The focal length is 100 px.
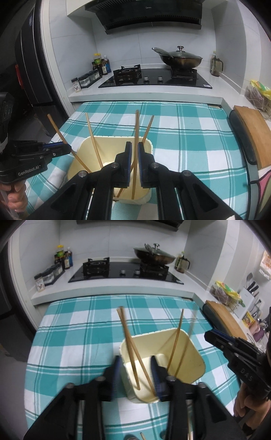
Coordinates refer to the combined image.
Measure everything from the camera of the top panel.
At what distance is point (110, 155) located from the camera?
0.250 m

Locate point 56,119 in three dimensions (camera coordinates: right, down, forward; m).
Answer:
(-0.796, 0.019, 0.858)

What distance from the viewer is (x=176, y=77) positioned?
64.9 cm

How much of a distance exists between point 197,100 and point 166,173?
52.1 centimetres

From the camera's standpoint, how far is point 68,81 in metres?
0.675

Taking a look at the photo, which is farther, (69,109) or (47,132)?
(47,132)

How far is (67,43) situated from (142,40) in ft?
2.278

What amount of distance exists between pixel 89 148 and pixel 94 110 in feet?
1.229

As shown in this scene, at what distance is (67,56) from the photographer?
0.602 meters

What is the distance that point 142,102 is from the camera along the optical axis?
1.790 feet

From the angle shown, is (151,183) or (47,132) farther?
(47,132)

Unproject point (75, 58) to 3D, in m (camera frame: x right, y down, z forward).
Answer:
(-0.505, -0.509, 0.695)

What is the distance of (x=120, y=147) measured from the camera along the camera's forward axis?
0.233m

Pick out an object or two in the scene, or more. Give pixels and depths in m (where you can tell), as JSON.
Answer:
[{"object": "checked tablecloth", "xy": [186, 132], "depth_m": 0.355}, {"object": "cream tub", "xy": [149, 193]}, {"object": "wok", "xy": [181, 59], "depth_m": 0.516}, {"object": "chopsticks", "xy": [136, 135]}]

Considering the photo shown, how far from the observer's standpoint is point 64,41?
1.700 feet

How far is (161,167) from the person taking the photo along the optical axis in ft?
0.246

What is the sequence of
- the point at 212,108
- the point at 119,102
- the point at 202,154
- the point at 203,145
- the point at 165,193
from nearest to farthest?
the point at 165,193
the point at 202,154
the point at 203,145
the point at 212,108
the point at 119,102

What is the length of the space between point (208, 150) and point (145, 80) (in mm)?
532
